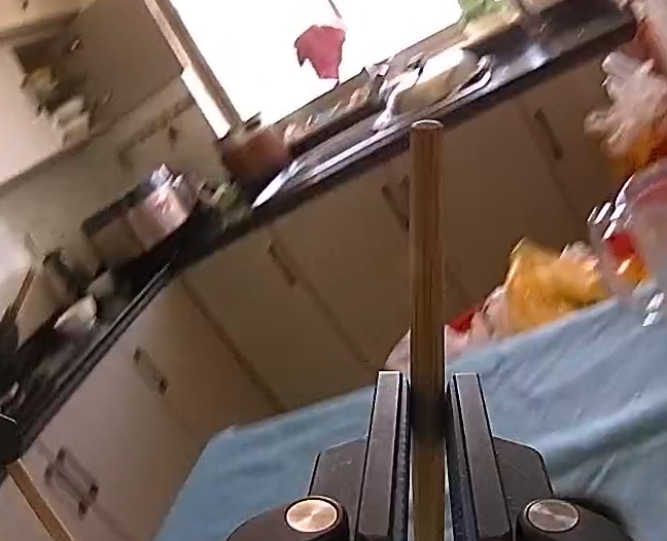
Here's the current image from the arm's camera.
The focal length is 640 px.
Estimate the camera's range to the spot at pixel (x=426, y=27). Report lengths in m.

1.93

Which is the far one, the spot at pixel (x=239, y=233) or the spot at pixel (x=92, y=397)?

spot at pixel (x=239, y=233)

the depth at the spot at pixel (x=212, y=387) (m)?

1.79

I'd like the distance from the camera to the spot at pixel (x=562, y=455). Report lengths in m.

0.46

